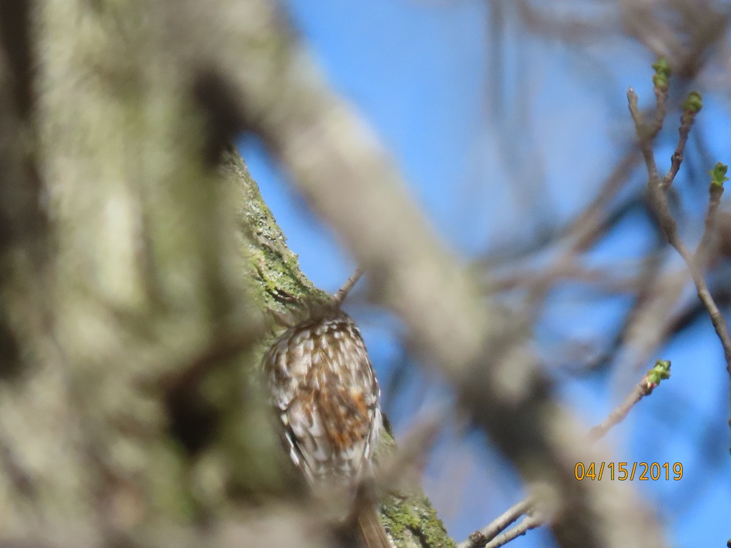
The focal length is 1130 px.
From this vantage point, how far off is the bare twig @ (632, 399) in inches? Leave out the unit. 16.8
